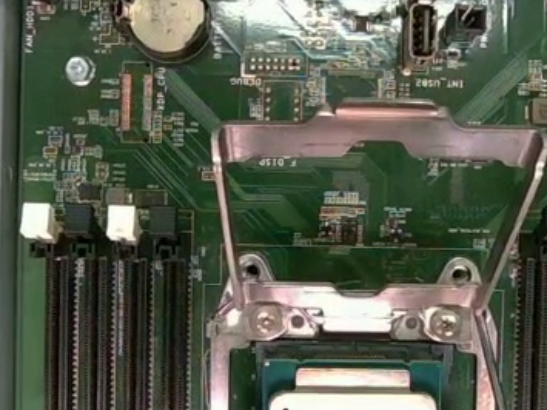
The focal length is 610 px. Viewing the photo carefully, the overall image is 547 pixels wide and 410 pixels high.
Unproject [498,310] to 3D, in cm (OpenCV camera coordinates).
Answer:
(6.0, 2.8, 15.7)

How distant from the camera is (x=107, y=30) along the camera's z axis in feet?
0.55

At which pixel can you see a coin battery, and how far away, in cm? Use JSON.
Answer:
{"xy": [168, 13], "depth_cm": 16.1}

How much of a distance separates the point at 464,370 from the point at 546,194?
0.170ft

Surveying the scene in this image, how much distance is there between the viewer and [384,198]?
0.16m

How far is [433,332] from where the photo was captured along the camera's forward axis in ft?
0.51

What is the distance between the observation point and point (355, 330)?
0.16 m

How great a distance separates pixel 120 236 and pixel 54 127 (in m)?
0.04

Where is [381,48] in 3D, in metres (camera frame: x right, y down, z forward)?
(0.029, -0.042, 0.163)

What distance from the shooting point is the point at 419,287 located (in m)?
0.16

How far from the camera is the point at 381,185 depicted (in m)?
0.16

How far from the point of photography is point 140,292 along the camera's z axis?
0.16 m

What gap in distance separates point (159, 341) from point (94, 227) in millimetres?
35

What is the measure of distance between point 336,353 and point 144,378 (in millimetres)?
51

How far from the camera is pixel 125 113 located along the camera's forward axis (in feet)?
0.55

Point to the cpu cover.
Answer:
(382, 134)
